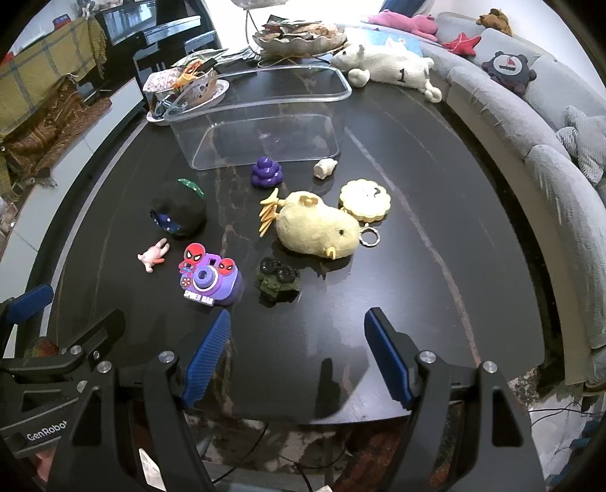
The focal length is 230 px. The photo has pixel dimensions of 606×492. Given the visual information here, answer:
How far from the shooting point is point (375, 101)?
0.401 meters

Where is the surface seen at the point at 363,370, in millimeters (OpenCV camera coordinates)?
(56, 103, 170)

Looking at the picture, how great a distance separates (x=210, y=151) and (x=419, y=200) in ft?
0.912

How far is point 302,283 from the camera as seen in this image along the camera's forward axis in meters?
0.213

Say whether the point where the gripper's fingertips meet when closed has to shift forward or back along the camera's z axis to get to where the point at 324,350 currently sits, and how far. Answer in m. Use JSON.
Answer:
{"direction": "forward", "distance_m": 0.052}

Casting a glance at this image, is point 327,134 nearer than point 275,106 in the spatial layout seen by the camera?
No

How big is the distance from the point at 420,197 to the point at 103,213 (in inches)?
18.82

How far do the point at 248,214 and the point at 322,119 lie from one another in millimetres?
141

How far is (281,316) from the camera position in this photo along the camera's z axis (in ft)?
0.652

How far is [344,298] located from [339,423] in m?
0.113

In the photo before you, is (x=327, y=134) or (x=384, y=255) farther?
(x=327, y=134)

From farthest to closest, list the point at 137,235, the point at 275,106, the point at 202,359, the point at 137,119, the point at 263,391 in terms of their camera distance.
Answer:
the point at 137,119
the point at 137,235
the point at 275,106
the point at 263,391
the point at 202,359

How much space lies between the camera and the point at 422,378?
0.063 meters

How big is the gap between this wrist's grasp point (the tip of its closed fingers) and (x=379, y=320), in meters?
0.048

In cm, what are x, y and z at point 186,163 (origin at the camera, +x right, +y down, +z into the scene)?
(-17.3, -13.1, 31.9)

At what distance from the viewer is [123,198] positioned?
0.295 metres

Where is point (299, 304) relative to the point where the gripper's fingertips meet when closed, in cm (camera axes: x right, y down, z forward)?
(0.1, 1.5, 7.5)

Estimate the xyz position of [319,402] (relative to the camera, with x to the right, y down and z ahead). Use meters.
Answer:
(0.019, 0.127, 0.159)

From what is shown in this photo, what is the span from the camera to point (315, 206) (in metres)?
0.193

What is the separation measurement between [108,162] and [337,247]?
5.456ft

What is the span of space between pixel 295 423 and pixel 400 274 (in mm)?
168

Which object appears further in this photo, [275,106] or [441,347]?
[275,106]

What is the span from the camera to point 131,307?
0.206 meters

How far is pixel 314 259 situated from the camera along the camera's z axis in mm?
225

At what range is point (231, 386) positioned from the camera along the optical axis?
0.550 feet

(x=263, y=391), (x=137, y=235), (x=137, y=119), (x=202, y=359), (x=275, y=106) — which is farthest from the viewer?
(x=137, y=119)

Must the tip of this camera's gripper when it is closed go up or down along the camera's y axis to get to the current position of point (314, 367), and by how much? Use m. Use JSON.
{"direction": "down", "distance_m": 0.064}
